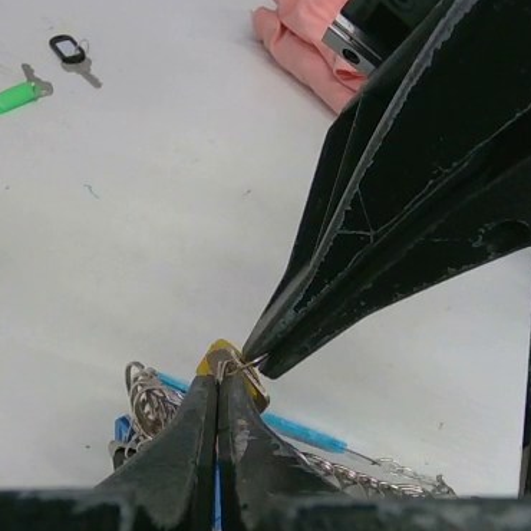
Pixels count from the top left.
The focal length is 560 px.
Question: If this photo were rotated a quarter turn anticlockwise, which part would the green-tagged key seen at 35,89 end up in, top or bottom? Format: JSON
Answer: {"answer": "bottom"}

Question: Once the picture is given a quarter turn to the left, is the yellow-tagged key seen at 248,373 positioned lower or higher than the green-tagged key seen at 35,89? Format: JSON
Answer: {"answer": "higher"}

